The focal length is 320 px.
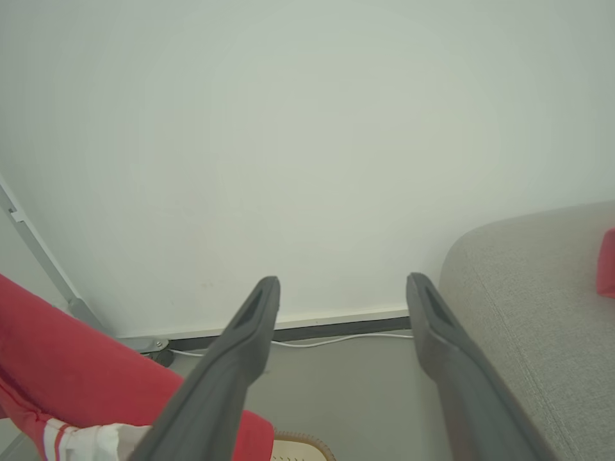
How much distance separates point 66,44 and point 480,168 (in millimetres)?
830

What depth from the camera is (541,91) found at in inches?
20.76

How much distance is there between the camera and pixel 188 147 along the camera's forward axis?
695mm

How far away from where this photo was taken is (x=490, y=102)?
55.2 centimetres

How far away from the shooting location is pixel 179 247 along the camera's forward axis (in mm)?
812

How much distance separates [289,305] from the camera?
0.836 m

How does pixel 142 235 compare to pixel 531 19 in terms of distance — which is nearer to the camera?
pixel 531 19

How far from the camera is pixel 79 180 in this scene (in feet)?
2.531

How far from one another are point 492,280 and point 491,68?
0.389 meters

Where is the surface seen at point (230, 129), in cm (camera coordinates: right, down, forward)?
(-15.3, -20.1, 66.3)

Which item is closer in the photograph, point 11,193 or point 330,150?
point 330,150

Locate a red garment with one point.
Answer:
(25, 365)

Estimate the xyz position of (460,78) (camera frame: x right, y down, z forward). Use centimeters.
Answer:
(26.8, -26.8, 54.6)

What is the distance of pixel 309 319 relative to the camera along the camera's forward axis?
84.0 cm

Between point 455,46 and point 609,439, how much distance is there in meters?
0.575

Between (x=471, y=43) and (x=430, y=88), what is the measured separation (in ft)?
0.297

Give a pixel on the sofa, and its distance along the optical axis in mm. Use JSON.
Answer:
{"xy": [570, 358], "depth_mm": 233}

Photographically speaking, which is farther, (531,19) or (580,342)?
(531,19)

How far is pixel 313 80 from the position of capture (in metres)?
0.595
